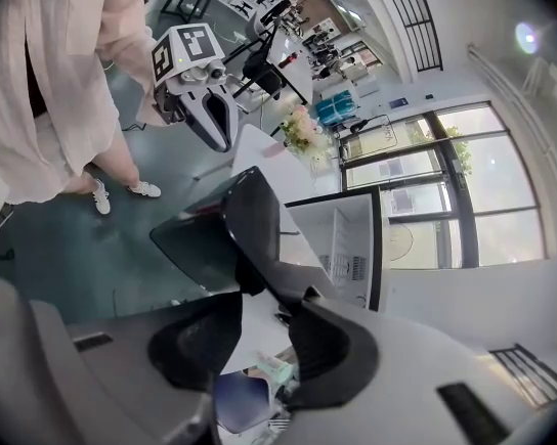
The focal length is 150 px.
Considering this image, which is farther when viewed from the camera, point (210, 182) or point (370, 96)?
point (370, 96)

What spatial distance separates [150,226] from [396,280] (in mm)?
3583

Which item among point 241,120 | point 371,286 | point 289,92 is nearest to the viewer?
point 371,286

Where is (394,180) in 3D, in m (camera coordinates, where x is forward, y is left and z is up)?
(2.930, -2.573, 0.903)

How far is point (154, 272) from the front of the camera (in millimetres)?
888

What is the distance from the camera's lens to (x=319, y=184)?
2932mm

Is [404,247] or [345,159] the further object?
[345,159]

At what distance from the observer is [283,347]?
77.5 centimetres

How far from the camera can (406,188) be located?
2.734 meters

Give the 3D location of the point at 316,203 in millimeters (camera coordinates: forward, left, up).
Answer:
(488, -123, 62)

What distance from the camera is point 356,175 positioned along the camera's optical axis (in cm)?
358.0

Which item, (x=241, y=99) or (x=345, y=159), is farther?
(x=345, y=159)

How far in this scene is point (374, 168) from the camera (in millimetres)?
3294

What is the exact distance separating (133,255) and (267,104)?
246.2 centimetres

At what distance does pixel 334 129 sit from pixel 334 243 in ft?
14.463

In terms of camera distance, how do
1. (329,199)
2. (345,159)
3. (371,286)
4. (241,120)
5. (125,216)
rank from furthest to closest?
(345,159)
(241,120)
(125,216)
(329,199)
(371,286)

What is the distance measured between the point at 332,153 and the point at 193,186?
11.526 feet

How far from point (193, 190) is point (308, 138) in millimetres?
1017

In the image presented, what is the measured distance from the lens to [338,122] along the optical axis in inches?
134.47

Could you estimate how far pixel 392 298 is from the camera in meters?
2.350

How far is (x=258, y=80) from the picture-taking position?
3.984ft

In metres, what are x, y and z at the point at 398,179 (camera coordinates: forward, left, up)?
(2.872, -2.643, 0.917)

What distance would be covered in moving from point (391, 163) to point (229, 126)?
407.3cm
